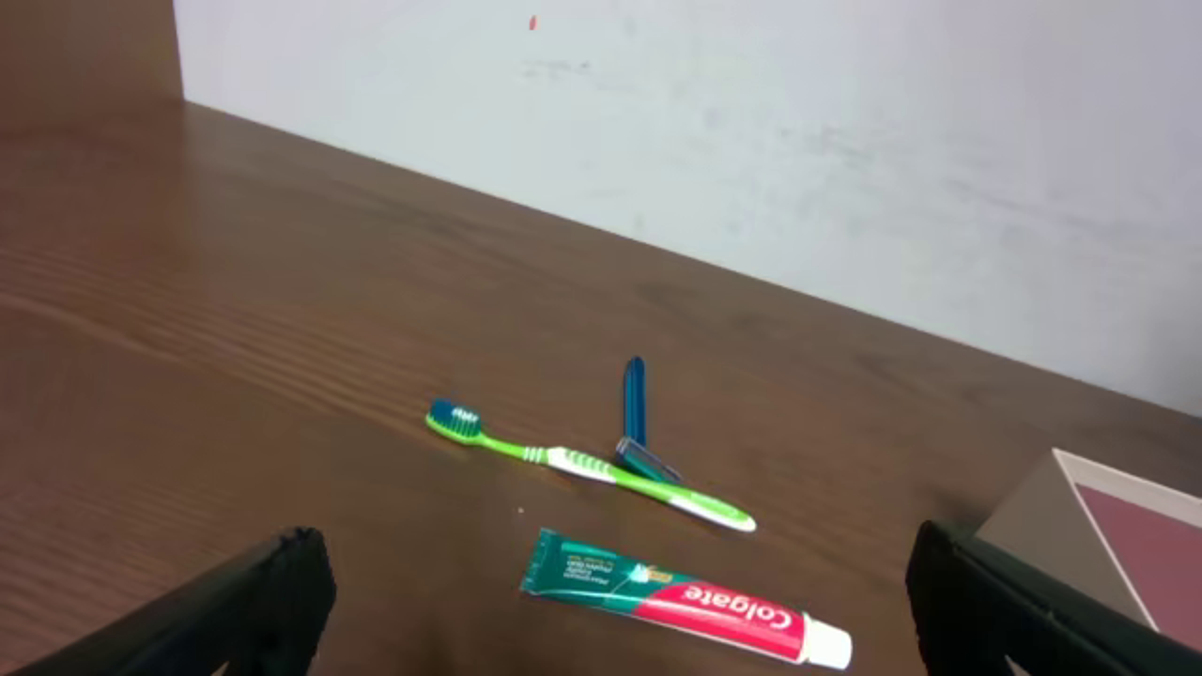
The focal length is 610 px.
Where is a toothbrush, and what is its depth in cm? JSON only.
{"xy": [453, 419], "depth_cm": 32.9}
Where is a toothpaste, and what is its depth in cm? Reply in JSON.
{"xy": [577, 573], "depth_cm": 26.8}
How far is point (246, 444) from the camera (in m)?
0.29
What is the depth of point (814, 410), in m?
0.44
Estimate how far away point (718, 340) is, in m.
0.49
